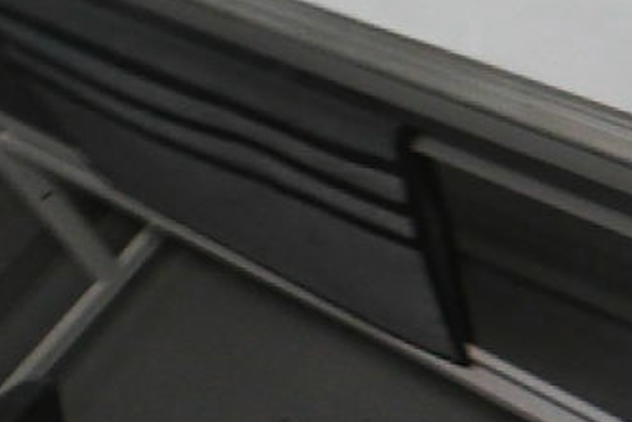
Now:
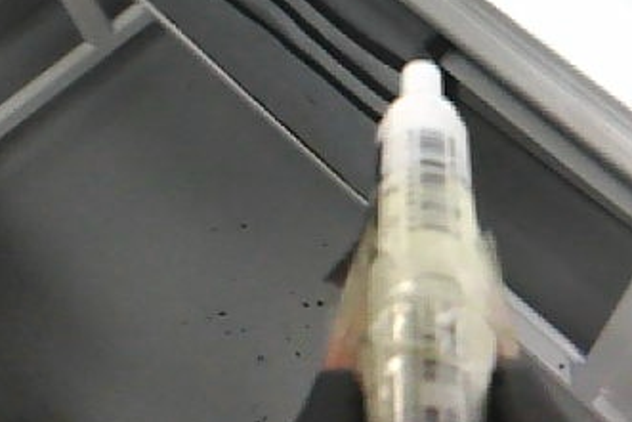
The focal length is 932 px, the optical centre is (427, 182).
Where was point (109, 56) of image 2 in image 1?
[122, 289]
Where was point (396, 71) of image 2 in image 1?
[383, 172]
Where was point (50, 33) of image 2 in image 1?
[62, 283]
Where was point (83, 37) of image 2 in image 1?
[93, 278]
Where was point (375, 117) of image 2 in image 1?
[371, 231]
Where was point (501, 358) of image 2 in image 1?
moved
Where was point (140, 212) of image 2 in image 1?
out of view
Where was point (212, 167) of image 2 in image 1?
[240, 371]
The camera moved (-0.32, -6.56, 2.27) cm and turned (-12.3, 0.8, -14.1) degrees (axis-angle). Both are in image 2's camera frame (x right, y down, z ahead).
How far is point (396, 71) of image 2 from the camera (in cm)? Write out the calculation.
Match in image 1: (383, 172)
Lens distortion: small
Without the rotation = (383, 172) rotated by (12.3, -0.8, 14.1) degrees = (398, -42)
Parallax in y = -42 − 71 = -113 px
Pixels from centre = -42 − 182 = -224 px
Depth = (focal length × move down − pixels from centre × move ahead) / parallax = (932 × (-6.56) − (-224) × 2.27) / (-113) = (-6113.92 − (-508.48)) / (-113) = -5605.44 / (-113) = 49.6 cm
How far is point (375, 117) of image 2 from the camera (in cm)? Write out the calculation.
Match in image 1: (371, 231)
Lens distortion: small
Without the rotation = (371, 231) rotated by (12.3, -0.8, 14.1) degrees = (372, 14)
Parallax in y = 14 − 117 = -103 px
Pixels from centre = 14 − 182 = -168 px
Depth = (focal length × move down − pixels from centre × move ahead) / parallax = (932 × (-6.56) − (-168) × 2.27) / (-103) = (-6113.92 − (-381.36)) / (-103) = -5732.56 / (-103) = 55.7 cm
